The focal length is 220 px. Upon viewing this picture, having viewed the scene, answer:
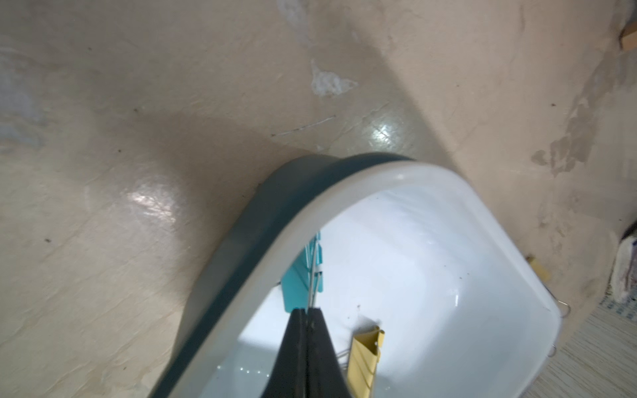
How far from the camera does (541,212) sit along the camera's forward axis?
256 mm

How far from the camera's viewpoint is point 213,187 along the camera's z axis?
0.384ft

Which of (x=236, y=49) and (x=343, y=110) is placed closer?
(x=236, y=49)

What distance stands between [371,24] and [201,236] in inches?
5.64

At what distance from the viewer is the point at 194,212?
0.118m

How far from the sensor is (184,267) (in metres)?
0.124

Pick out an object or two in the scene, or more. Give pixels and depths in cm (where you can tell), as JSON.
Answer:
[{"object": "teal binder clip", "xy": [300, 286]}, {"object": "yellow binder clip", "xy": [365, 354], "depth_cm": 16.8}]

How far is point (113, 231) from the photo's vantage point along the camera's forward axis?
0.107 m

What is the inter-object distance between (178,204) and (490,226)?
0.445ft

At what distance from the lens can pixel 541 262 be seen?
0.296 metres

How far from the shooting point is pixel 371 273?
0.530ft

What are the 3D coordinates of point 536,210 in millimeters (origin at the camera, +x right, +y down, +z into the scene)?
(258, 18, 250)

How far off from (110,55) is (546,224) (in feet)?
1.376

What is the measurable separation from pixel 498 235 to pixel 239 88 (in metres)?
0.125

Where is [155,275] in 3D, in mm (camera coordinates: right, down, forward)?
(-82, 42, 120)

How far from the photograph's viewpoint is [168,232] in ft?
0.379

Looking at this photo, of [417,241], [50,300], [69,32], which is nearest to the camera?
[69,32]

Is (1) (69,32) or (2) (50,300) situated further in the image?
(2) (50,300)
